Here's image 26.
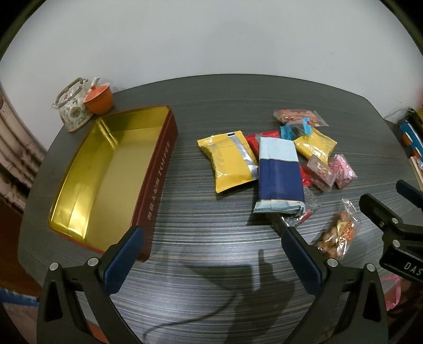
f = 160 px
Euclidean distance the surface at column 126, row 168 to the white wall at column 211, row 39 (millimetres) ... 384
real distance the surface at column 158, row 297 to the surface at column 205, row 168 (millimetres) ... 186
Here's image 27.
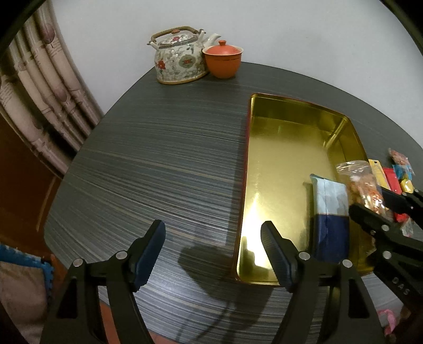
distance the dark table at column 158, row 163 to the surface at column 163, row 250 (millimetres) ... 117
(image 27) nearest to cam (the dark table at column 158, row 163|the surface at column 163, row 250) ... surface at column 163, row 250
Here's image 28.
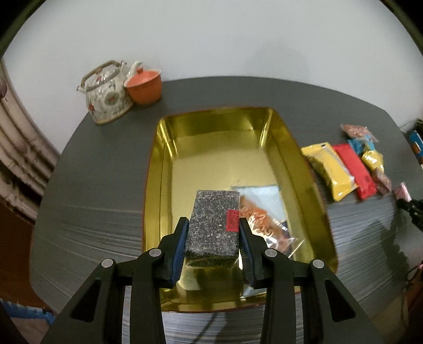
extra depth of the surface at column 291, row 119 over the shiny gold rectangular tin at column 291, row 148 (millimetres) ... 86
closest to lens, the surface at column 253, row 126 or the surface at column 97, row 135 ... surface at column 253, row 126
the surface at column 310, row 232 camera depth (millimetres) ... 159
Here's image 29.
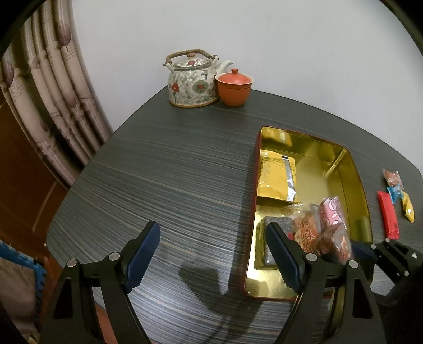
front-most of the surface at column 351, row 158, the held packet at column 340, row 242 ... held packet at column 340, row 242
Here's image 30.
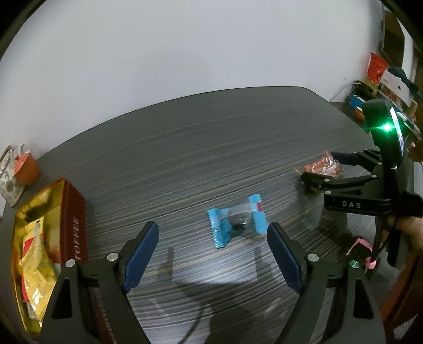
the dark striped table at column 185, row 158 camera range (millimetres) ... 244
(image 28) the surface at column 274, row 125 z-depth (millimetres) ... 224
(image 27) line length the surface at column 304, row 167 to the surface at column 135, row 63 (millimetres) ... 625
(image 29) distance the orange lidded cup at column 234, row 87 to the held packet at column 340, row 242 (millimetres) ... 333
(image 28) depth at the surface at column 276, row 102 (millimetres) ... 311
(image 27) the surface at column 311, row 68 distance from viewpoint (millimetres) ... 313
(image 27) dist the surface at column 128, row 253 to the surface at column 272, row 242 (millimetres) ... 83
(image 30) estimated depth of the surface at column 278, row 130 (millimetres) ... 289
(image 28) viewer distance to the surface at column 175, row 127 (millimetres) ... 232
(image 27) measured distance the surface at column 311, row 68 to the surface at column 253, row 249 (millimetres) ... 473
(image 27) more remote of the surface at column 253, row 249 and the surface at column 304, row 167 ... surface at column 304, row 167
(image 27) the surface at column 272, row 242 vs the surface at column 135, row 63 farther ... surface at column 135, row 63
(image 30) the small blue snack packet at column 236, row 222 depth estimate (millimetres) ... 158
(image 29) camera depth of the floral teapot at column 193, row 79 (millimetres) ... 310
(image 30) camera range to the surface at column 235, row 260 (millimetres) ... 152
